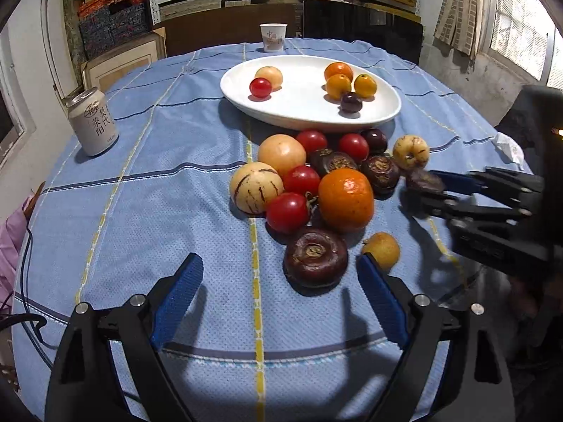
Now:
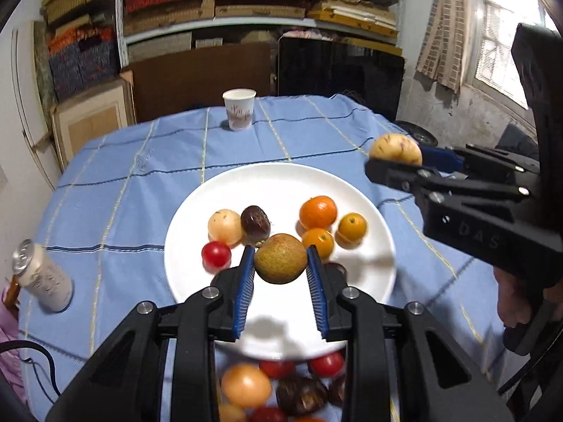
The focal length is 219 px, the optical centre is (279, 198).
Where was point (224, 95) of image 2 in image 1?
[261, 25]
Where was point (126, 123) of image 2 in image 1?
hidden
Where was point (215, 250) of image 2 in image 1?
[261, 81]
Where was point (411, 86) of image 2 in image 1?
[430, 52]
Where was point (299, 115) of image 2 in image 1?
[323, 48]
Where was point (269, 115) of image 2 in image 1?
[297, 45]
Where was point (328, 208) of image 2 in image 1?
[345, 69]
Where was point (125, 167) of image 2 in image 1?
[173, 74]
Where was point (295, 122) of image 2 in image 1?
[319, 51]
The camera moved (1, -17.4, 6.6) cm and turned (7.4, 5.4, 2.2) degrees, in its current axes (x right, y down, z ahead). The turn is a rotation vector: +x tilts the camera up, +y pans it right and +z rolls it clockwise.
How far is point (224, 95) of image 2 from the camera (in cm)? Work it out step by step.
Same point in image 1: (261, 25)
Lens distortion: too large to triangulate
Estimated depth ≈ 43.4 cm
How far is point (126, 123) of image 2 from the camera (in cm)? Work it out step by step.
Same point in image 1: hidden, so can't triangulate
Estimated depth ≈ 96.6 cm
